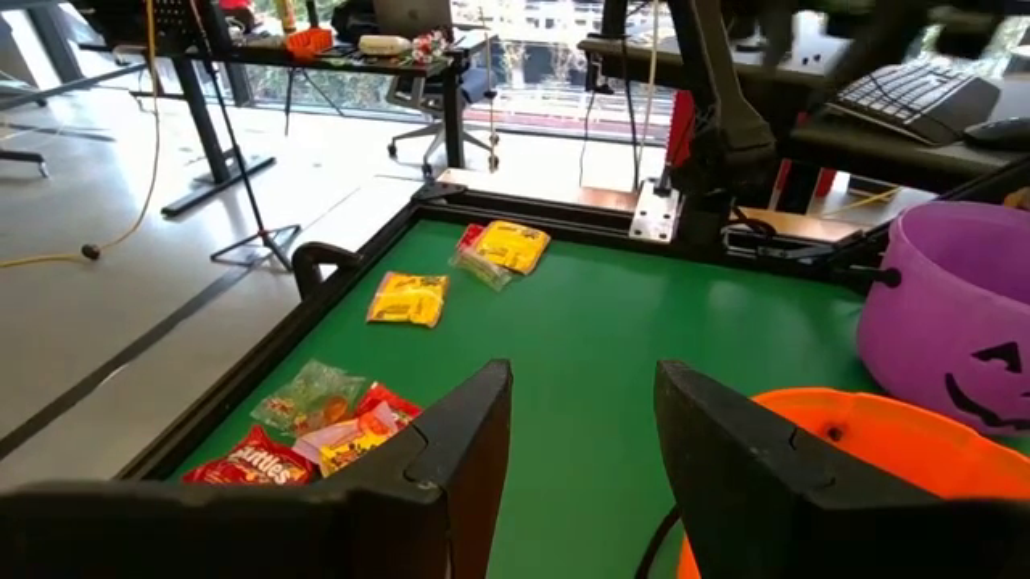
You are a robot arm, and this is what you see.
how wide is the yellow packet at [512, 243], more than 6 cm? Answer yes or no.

yes

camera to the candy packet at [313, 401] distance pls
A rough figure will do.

42 cm

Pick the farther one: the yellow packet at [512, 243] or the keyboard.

the keyboard

